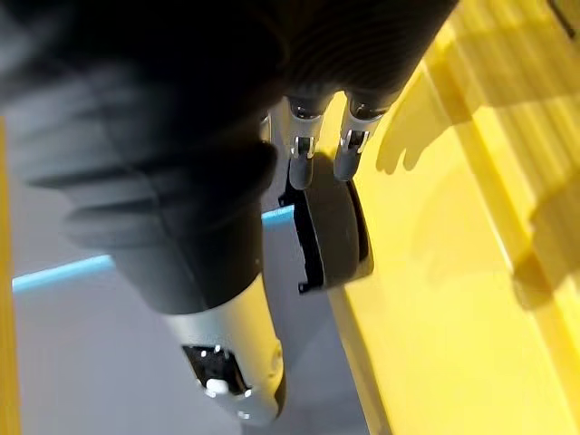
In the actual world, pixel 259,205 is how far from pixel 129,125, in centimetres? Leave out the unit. 3.7
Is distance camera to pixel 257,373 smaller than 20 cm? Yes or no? Yes
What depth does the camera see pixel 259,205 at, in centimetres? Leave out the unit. 7.7
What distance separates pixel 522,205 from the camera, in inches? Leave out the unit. 5.5
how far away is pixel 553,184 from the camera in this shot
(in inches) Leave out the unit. 5.1
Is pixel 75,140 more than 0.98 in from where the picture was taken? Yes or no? Yes
